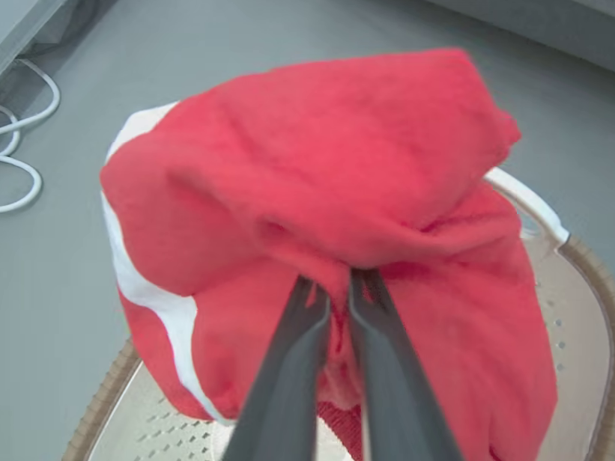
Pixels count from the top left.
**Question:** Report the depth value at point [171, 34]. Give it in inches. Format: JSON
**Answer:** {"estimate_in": 19.5}

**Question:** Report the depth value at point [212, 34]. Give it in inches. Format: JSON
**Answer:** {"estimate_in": 19.0}

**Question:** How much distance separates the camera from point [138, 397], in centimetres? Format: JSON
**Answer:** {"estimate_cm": 21.7}

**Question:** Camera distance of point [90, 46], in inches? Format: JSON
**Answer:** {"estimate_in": 20.2}

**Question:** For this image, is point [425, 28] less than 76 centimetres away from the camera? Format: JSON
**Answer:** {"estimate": true}

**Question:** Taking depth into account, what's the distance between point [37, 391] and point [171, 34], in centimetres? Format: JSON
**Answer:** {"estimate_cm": 44.3}

